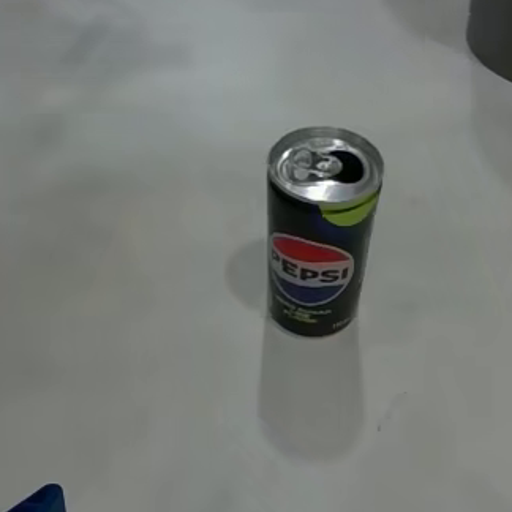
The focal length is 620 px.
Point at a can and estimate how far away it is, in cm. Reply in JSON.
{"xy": [321, 198], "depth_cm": 26.4}
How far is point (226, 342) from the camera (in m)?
0.337
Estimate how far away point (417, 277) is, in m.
0.372
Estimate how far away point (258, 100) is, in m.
0.470
